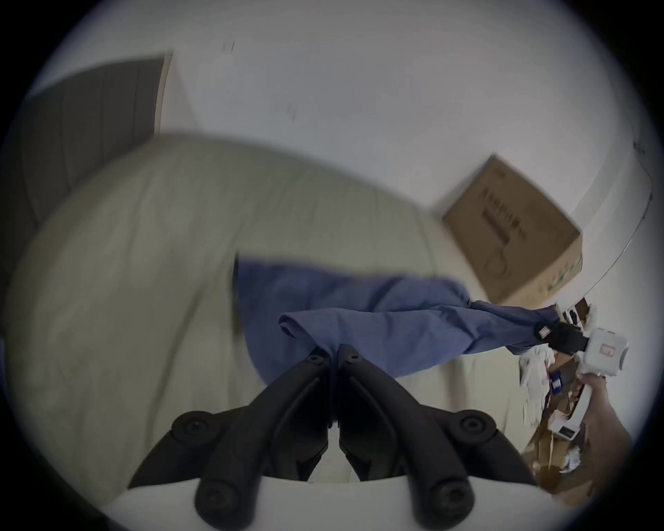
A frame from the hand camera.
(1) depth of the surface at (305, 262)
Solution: 338 mm
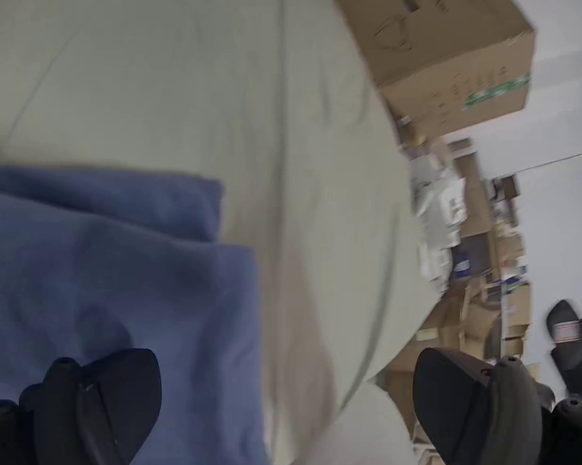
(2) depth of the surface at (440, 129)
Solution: 902 mm
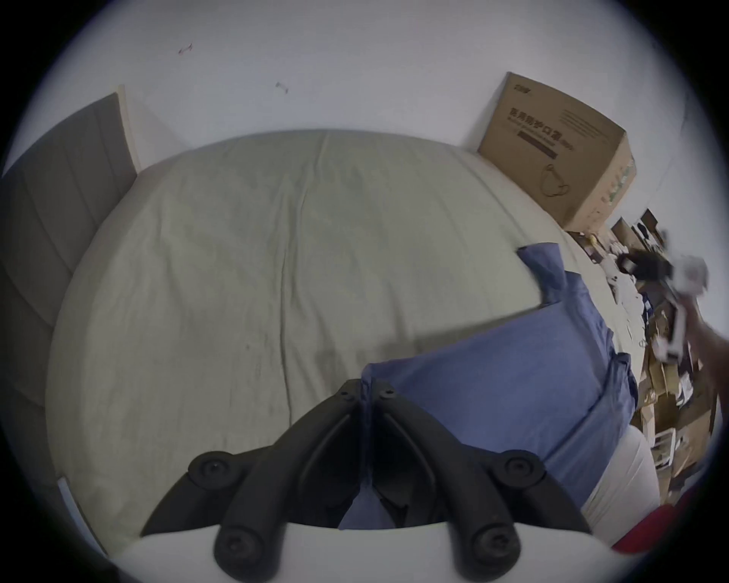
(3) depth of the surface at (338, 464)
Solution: 65 mm
